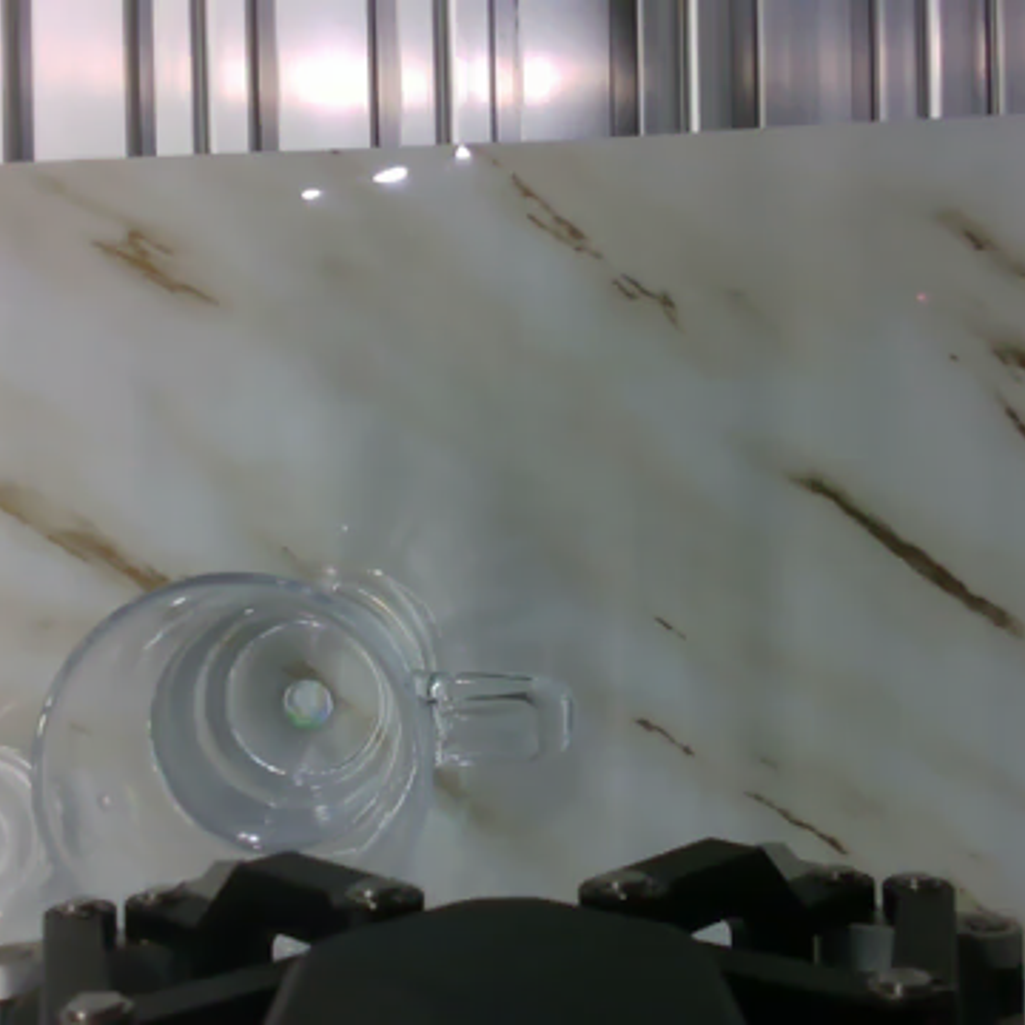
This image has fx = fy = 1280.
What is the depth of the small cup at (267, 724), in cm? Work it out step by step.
Actual span ≈ 17.6 cm
Edge pixels: (34, 747), (567, 695)
Span in the image = √((567 - 34)² + (747 - 695)²) = 536 px
Depth = focal length × actual span / span in the image = 1280 × 17.6 / 536 = 42.0 cm
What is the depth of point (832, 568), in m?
0.43
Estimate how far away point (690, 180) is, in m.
0.43
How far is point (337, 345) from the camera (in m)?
0.43
